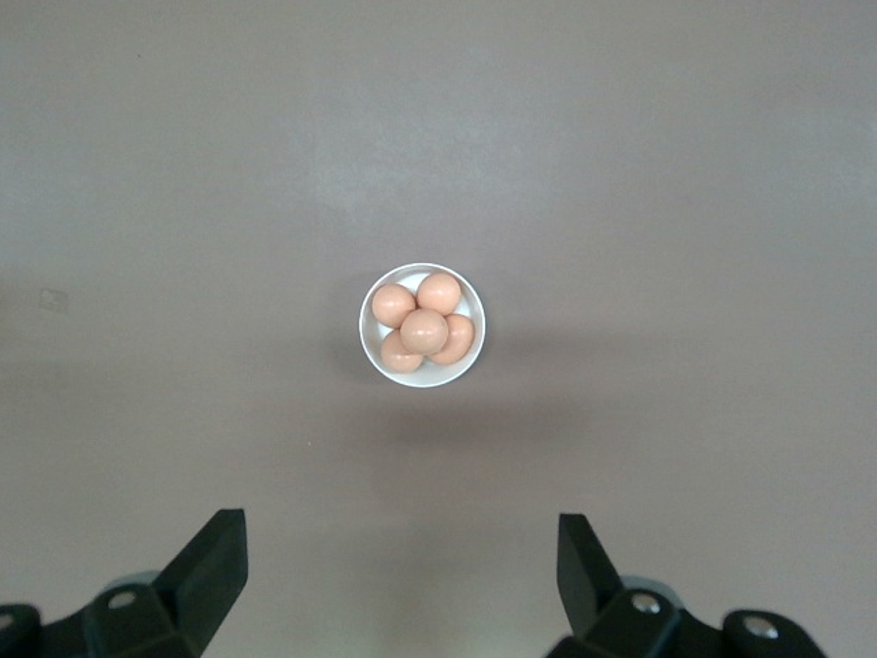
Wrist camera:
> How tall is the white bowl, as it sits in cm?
3.8 cm.
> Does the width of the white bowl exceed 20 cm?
Nope.
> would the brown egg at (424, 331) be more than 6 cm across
Nope.
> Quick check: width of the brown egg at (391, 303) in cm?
3.6 cm.
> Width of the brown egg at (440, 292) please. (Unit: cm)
4.0 cm.
